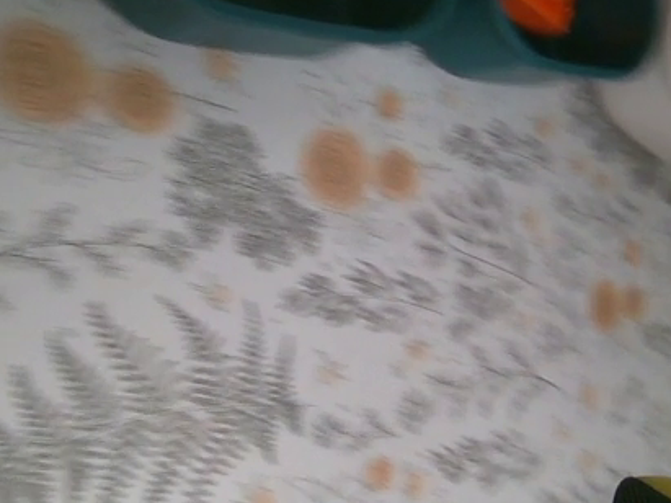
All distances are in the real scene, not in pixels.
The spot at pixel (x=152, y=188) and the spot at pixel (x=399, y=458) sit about 197 millimetres from each other.
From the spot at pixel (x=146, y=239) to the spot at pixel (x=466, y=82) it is 226 millimetres.
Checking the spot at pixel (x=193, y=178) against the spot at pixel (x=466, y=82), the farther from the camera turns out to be the spot at pixel (x=466, y=82).
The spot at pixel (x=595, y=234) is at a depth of 473 millimetres.
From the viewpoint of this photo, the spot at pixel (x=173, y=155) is 273 millimetres away.
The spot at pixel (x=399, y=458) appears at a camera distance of 348 millimetres.
